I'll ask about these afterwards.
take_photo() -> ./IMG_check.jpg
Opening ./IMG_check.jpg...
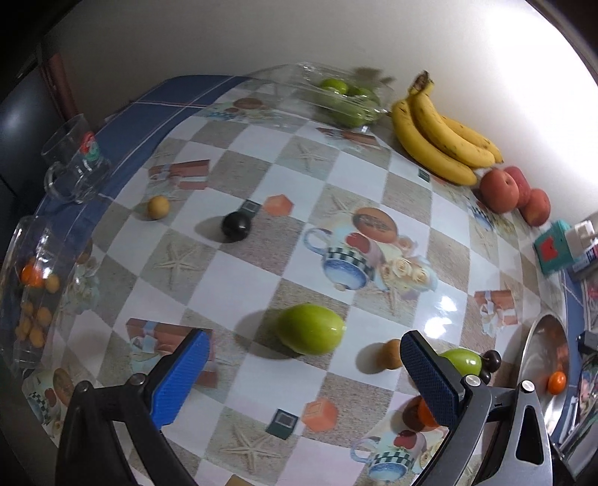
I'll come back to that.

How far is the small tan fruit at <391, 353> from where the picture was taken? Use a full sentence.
Looking through the camera, the small tan fruit at <391, 353> is about 16.5 cm away.
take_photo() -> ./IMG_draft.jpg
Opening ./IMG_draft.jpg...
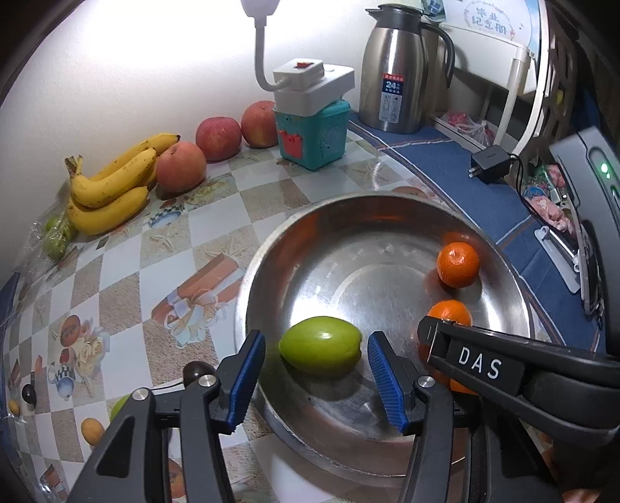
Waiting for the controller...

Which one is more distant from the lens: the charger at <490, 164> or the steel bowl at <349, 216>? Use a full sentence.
Looking at the charger at <490, 164> and the steel bowl at <349, 216>, the one further back is the charger.
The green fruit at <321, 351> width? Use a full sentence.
The span of the green fruit at <321, 351> from edge to edge is 5.1 cm.
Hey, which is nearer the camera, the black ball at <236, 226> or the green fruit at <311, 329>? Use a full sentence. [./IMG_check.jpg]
In the depth comparison of the black ball at <236, 226> and the green fruit at <311, 329>, the closer one is the green fruit.
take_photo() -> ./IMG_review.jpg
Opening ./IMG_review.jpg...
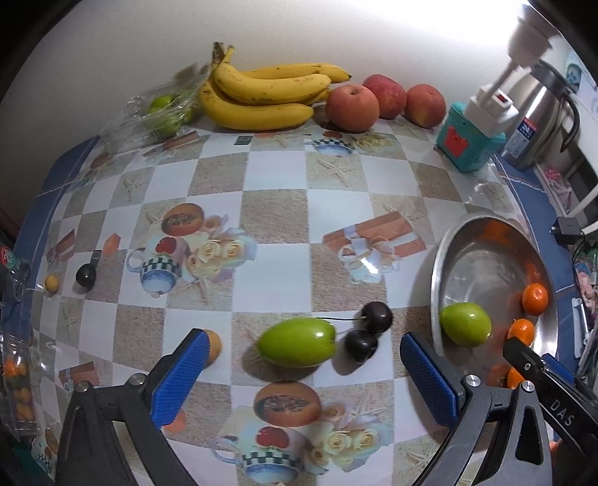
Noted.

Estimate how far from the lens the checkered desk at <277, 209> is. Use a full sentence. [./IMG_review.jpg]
The range from the camera to the checkered desk at <277, 209> is 21.7 cm.
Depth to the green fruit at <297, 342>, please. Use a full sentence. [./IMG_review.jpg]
The camera sees the green fruit at <297, 342> at a depth of 14.4 cm.
